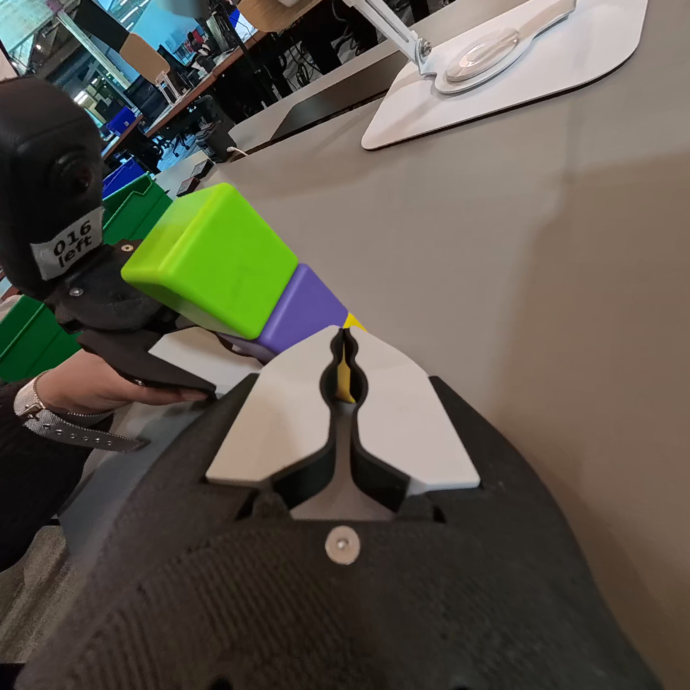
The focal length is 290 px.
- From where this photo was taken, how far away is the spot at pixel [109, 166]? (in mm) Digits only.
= 3399
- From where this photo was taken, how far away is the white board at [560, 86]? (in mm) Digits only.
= 212
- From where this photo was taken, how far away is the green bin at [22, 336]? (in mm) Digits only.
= 297
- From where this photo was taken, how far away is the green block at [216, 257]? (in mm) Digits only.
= 96
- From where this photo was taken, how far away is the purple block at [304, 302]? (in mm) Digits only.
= 126
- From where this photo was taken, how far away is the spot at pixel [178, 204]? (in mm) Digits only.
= 108
